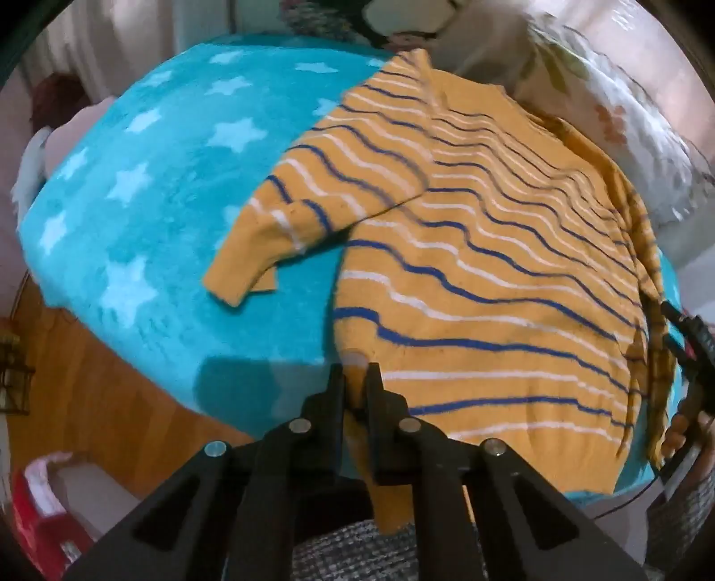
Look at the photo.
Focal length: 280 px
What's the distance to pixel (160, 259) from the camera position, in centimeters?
15.5 cm
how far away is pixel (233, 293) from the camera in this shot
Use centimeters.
14.8 cm
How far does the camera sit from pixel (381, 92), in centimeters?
22.1 cm
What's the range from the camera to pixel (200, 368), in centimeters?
14.0 cm
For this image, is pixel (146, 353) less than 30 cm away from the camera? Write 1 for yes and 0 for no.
1
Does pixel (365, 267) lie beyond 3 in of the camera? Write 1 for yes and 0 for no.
1
